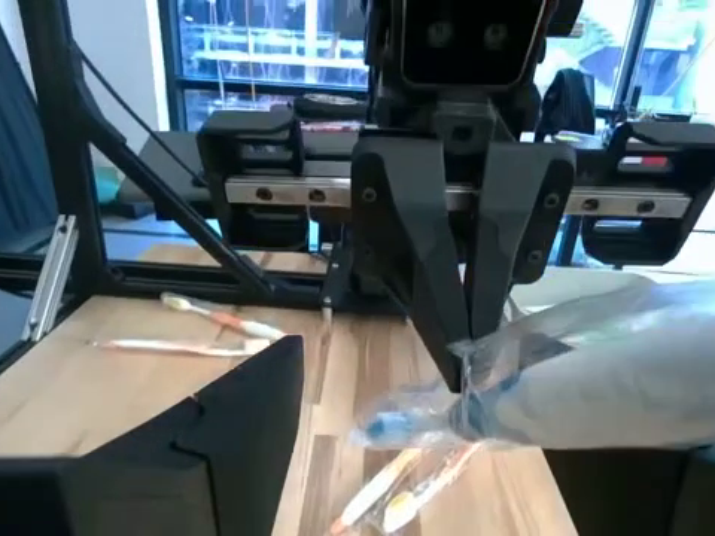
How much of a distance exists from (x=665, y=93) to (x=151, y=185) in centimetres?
372.3

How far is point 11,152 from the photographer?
261.5cm

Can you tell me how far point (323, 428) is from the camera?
43.8 cm

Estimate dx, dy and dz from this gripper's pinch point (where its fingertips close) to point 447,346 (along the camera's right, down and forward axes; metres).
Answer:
(0.009, 0.002, 0.015)

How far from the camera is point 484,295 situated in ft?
0.438

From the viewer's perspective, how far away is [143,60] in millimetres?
3155

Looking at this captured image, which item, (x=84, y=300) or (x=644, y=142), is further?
(x=84, y=300)

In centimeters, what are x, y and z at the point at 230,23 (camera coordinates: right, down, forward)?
(-86.1, -166.4, 328.6)

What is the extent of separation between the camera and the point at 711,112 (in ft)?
10.664

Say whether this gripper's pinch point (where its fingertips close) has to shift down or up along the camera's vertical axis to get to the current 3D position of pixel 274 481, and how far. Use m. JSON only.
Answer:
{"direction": "down", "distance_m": 0.018}

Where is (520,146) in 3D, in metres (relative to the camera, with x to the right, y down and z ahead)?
(0.053, -0.039, 0.154)

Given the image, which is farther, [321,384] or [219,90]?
[219,90]

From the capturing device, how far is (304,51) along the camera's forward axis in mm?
3322

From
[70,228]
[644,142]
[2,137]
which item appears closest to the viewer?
[644,142]

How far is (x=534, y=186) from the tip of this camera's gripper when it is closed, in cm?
7.4

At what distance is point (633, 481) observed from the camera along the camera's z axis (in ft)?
0.217

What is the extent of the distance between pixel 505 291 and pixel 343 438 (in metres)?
0.330

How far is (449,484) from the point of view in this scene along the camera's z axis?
38.4cm

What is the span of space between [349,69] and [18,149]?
2050 millimetres

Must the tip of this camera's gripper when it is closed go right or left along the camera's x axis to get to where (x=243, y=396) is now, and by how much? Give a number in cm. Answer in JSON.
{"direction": "left", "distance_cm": 3.2}

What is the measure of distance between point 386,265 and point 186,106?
369.3 cm

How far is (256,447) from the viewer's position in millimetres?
74

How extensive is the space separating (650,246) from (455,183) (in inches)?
3.43

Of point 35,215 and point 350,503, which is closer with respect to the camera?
point 350,503

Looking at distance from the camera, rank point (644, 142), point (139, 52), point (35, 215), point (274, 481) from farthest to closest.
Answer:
point (139, 52) → point (35, 215) → point (644, 142) → point (274, 481)

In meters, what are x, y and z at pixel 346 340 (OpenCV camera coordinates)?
(-0.012, 0.085, 0.572)

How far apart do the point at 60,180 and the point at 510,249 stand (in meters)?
0.595
